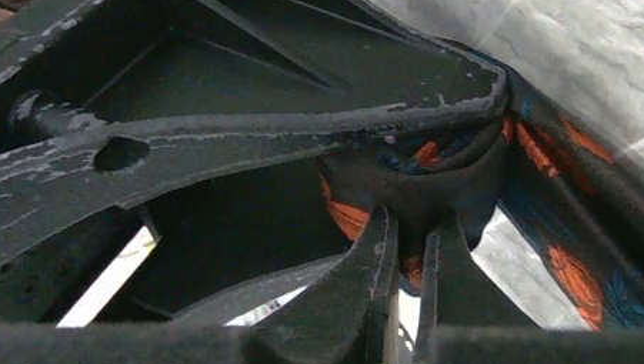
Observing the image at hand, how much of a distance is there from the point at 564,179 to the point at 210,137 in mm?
73

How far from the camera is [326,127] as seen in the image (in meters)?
0.129

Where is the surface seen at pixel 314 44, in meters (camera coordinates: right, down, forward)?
(-0.001, -0.032, 0.146)

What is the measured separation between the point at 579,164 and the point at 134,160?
0.087 m

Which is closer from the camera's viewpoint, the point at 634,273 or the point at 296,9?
the point at 634,273

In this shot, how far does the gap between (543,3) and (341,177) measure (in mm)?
58

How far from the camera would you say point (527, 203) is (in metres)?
0.143

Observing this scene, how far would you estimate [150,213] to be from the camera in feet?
0.587

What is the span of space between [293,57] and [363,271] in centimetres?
5.7

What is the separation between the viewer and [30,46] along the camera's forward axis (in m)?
0.128

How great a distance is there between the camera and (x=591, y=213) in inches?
4.81

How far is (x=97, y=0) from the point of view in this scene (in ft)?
0.440

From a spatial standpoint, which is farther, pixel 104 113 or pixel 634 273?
pixel 104 113

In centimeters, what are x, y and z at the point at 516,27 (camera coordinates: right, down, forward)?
(4.2, -3.4, 12.9)

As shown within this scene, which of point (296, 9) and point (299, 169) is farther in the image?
point (299, 169)

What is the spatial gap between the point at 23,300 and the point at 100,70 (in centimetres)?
5.7

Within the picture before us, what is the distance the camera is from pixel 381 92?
0.444 ft

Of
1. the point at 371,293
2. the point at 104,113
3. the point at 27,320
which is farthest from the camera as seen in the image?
the point at 27,320

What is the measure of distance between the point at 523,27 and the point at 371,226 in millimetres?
53

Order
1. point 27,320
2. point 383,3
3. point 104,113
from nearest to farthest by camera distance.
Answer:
point 104,113 → point 27,320 → point 383,3

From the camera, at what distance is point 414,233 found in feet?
0.415

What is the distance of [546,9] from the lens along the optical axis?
118 mm

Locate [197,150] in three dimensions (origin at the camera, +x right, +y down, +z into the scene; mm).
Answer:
(-23, -6, 126)
